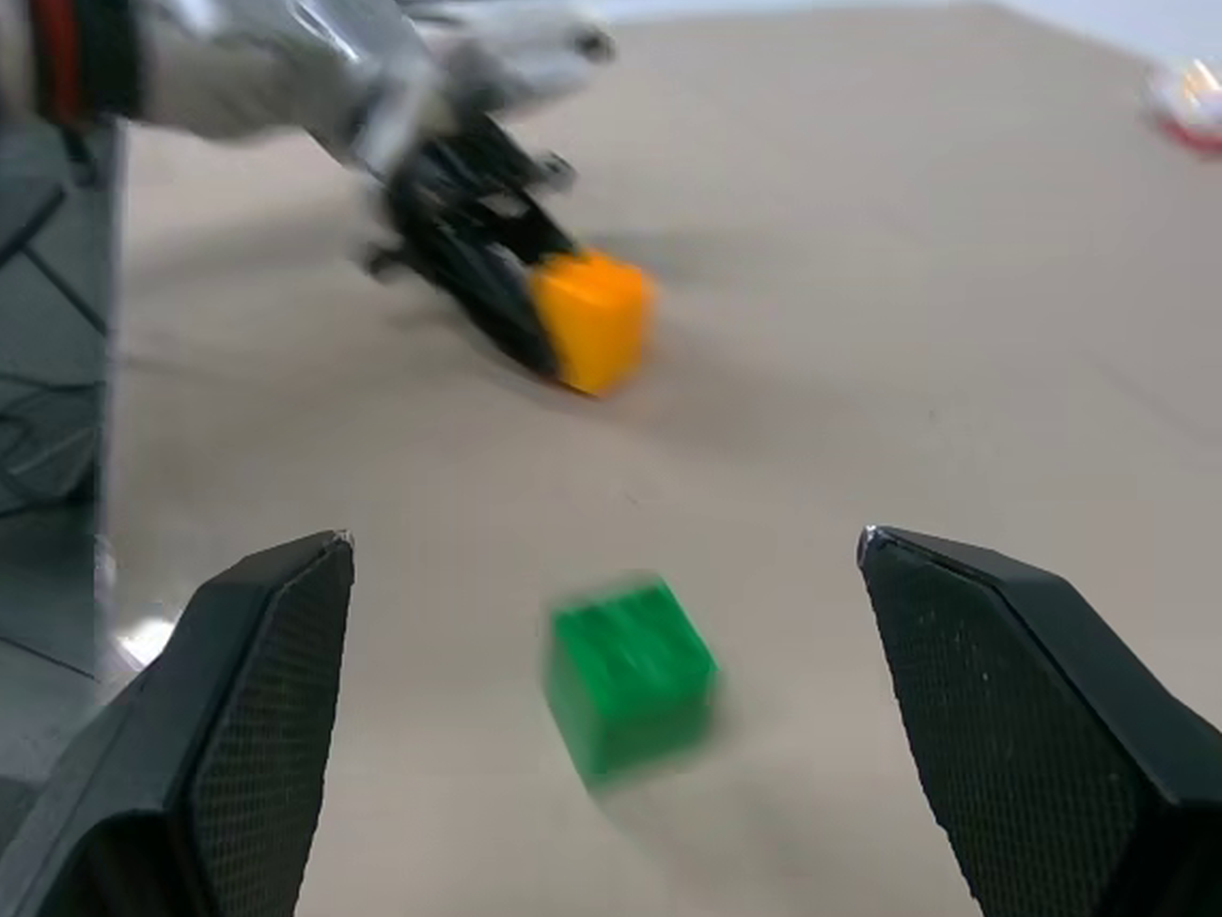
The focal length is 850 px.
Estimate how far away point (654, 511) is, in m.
0.276
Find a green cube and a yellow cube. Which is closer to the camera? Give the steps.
Green cube: pixel (633, 676), depth ~ 18.8 cm
Yellow cube: pixel (592, 317), depth ~ 30.5 cm
Compare the depths: 18.8 < 30.5
Answer: green cube
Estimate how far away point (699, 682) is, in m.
0.190
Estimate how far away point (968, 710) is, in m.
0.079
